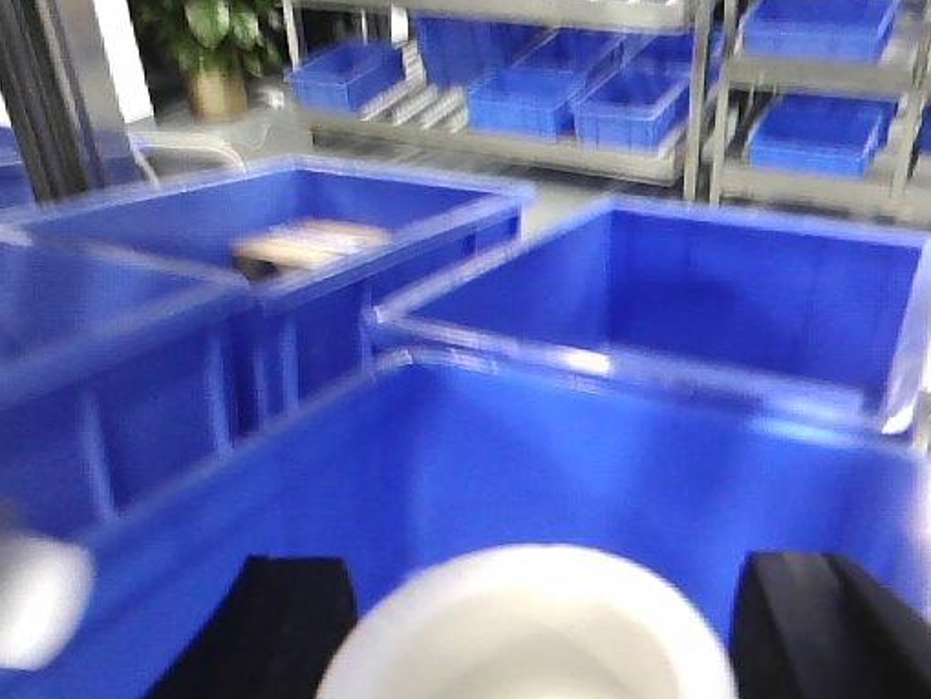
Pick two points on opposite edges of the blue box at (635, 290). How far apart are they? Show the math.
Physical span ≈ 34.3 cm
Opposite edges: (463, 263), (928, 336)
Span in the image = √((928 - 463)² + (336 - 263)²) = 471 px
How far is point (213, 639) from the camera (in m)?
0.097
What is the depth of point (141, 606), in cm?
39.0
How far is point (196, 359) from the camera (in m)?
0.609
